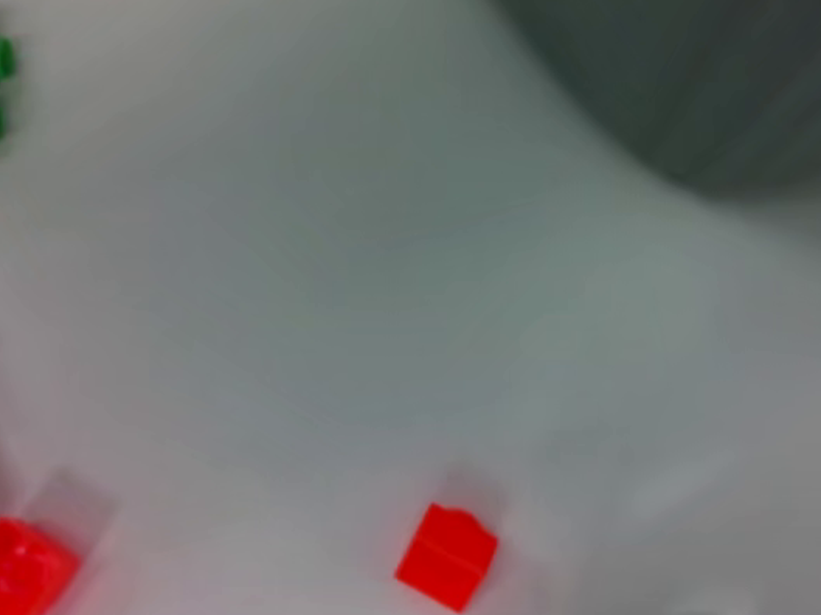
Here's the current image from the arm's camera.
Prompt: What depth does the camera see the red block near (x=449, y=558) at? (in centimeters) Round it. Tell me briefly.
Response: It's 19 centimetres away.

